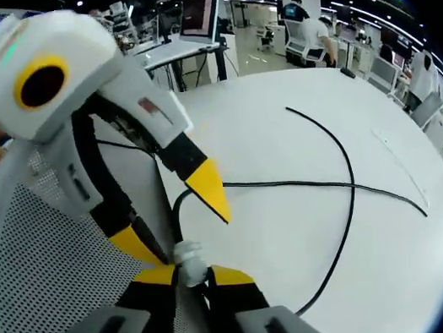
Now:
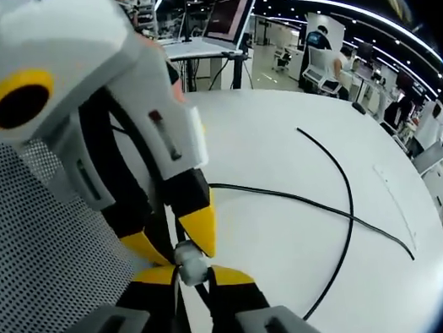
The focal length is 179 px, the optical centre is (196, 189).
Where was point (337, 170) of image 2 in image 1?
[333, 141]
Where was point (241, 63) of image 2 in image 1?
[222, 54]
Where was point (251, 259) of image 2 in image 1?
[255, 245]
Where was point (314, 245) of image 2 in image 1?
[315, 222]
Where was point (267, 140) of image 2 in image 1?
[258, 127]
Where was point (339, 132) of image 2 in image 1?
[330, 102]
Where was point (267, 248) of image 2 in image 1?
[268, 232]
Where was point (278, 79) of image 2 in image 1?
[265, 58]
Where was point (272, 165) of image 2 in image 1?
[264, 150]
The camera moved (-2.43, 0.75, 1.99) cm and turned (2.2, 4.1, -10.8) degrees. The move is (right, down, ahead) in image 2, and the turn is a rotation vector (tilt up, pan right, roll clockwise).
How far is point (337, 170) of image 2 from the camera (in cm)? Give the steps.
Same point in image 1: (333, 141)
Lens distortion: too large to triangulate
Depth ≈ 31.5 cm
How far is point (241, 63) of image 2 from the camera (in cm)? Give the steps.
Same point in image 1: (222, 54)
Lens distortion: too large to triangulate
Depth ≈ 57.4 cm
